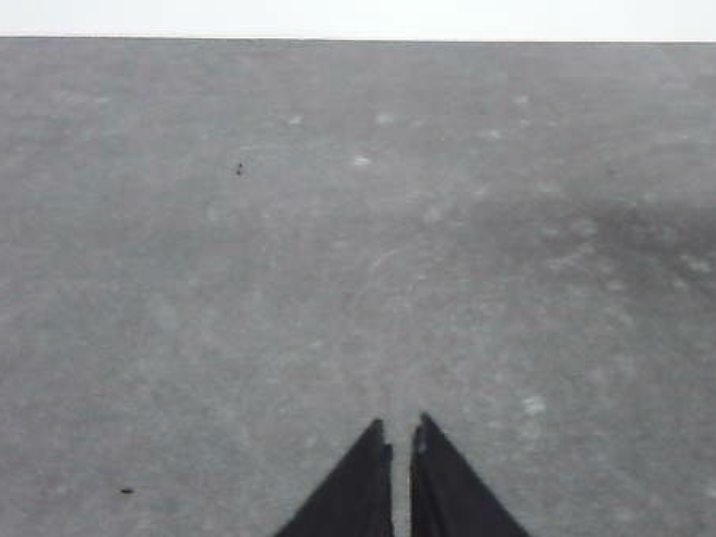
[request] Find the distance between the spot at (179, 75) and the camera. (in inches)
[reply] 24.2
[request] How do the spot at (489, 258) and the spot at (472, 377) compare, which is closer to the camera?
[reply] spot at (472, 377)
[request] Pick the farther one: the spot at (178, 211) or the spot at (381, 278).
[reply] spot at (178, 211)
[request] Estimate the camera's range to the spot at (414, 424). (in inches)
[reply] 10.8
